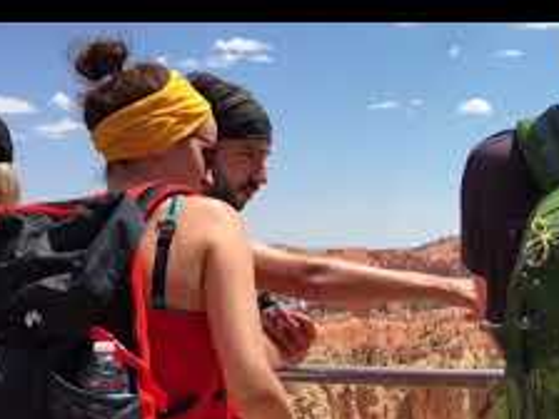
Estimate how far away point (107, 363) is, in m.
1.740
